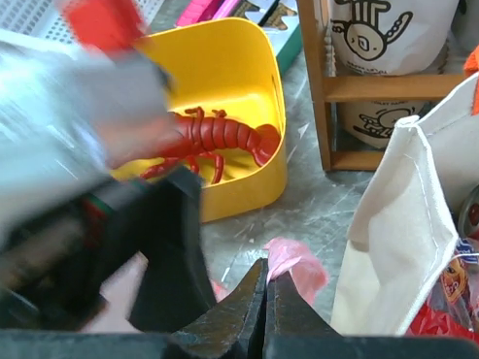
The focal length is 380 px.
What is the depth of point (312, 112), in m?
0.508
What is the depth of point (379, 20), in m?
0.265
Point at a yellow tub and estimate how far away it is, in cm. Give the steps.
Location: (221, 61)
Endpoints: (197, 24), (264, 205)
Apparent size = sqrt((264 - 197)^2 + (205 - 24)^2) = 193 px
Real size ≈ 22.0 cm
Distance = focal length * real size / apparent size = 380 * 22.0 / 193 = 43.3 cm
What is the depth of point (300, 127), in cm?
50.4
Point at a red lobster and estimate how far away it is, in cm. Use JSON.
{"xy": [205, 134], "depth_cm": 44.5}
